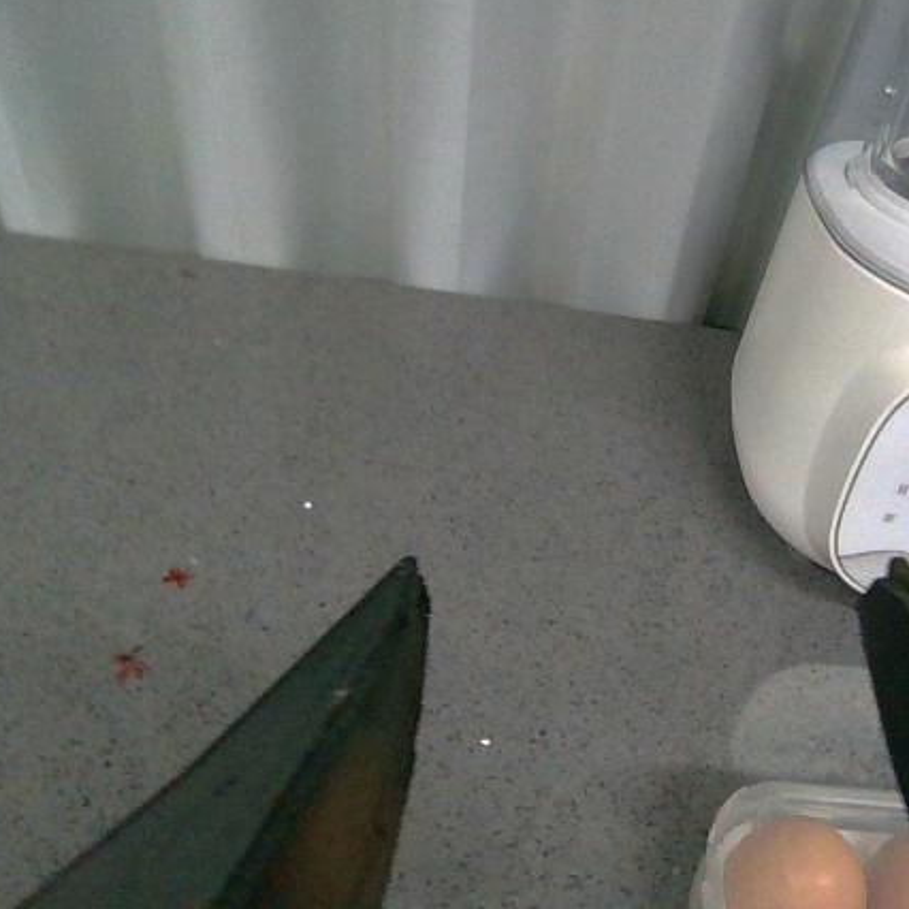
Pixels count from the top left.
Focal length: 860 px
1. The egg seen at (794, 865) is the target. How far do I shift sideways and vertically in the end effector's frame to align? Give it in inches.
right 2.4 inches, then down 7.1 inches
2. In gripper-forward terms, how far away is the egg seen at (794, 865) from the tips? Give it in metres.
approximately 0.077 metres
